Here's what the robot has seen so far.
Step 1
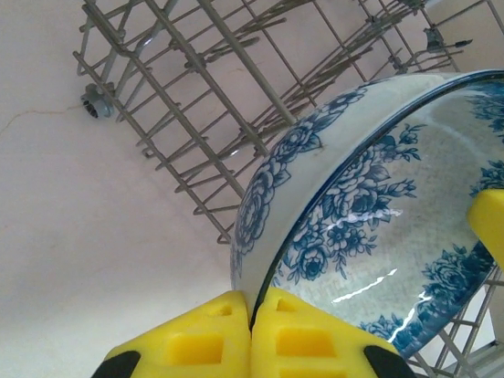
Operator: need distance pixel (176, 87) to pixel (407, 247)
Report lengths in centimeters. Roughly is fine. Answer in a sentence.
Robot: Measured point to point, pixel (176, 87) and pixel (407, 247) are 32 centimetres apart.
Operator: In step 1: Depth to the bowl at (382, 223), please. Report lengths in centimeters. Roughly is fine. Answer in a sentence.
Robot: As far as I can tell, the bowl at (382, 223) is 16 centimetres from the camera.
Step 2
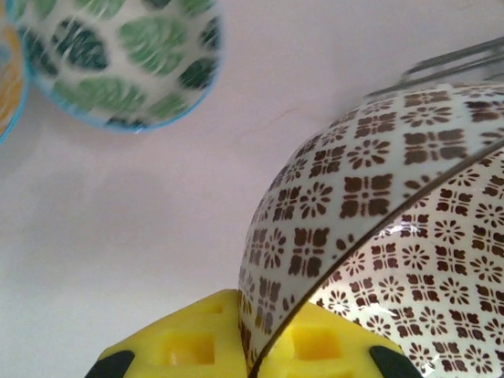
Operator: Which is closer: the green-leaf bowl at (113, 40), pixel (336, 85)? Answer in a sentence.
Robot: Weighing the green-leaf bowl at (113, 40) against pixel (336, 85) for camera distance, the nearer is the green-leaf bowl at (113, 40).
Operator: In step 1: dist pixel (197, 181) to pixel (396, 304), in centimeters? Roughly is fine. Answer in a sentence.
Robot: Going straight from pixel (197, 181) to pixel (396, 304) covers 29 centimetres.
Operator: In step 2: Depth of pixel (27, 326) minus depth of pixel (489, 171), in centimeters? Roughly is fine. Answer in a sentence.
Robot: The depth of pixel (27, 326) exceeds that of pixel (489, 171) by 12 centimetres.
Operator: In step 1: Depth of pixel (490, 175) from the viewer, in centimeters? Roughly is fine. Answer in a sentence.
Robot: The z-distance from the camera to pixel (490, 175) is 14 centimetres.
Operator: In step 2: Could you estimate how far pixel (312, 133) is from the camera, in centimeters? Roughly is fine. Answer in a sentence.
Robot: The camera is separated from pixel (312, 133) by 35 centimetres.
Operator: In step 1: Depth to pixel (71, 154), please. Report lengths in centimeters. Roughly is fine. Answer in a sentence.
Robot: Pixel (71, 154) sits 35 centimetres from the camera.
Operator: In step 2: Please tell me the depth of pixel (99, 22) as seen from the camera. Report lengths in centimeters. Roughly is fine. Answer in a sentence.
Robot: The depth of pixel (99, 22) is 24 centimetres.
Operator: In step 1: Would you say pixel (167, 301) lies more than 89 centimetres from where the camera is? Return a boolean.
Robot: False
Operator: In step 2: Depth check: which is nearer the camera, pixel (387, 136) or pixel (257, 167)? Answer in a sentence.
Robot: Between pixel (387, 136) and pixel (257, 167), the one closer to the camera is pixel (387, 136).
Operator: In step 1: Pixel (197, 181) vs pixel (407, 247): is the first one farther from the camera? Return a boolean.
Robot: True
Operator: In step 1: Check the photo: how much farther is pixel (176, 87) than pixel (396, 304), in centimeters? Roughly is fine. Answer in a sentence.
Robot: Compared with pixel (396, 304), pixel (176, 87) is farther from the lens by 25 centimetres.
